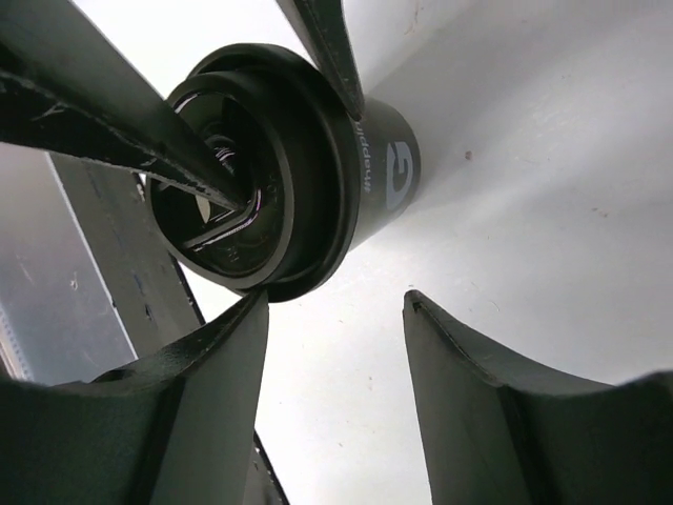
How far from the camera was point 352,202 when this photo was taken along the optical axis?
122 mm

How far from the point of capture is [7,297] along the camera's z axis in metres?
0.581

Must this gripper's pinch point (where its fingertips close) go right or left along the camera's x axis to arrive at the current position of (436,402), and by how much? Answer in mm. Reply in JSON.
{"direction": "right", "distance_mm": 26}

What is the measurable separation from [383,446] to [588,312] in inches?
5.92

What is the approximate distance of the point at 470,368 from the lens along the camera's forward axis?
81 mm

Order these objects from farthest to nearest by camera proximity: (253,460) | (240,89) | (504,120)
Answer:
1. (253,460)
2. (504,120)
3. (240,89)

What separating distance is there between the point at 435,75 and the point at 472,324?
4.83 inches

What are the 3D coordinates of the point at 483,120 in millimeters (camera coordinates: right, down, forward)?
(64, -61, 184)

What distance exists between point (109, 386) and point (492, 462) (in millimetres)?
65

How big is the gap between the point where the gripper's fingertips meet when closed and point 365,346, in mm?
109

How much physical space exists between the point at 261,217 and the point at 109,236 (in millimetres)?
327

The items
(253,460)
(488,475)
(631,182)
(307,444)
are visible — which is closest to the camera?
(488,475)

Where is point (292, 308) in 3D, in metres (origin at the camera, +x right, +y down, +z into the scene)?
(-0.033, 0.036, 0.278)

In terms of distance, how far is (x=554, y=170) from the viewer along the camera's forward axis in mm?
173

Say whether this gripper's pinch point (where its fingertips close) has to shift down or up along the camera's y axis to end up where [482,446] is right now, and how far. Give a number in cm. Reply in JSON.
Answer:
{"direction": "down", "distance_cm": 1.7}

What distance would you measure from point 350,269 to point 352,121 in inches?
4.93

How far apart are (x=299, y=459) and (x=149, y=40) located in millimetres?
330

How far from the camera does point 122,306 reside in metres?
0.400

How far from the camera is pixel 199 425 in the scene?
78 millimetres

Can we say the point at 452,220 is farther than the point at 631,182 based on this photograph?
Yes

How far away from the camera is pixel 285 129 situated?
4.42 inches

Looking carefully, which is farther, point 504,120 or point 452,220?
point 452,220

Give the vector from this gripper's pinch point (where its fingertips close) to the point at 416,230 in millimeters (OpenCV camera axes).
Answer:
(41, -30, 65)

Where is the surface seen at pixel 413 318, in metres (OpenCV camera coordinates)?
(0.025, 0.021, 0.141)

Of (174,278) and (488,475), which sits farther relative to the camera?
(174,278)

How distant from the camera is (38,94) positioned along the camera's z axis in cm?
6.8

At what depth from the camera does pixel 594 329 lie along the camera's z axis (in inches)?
7.01
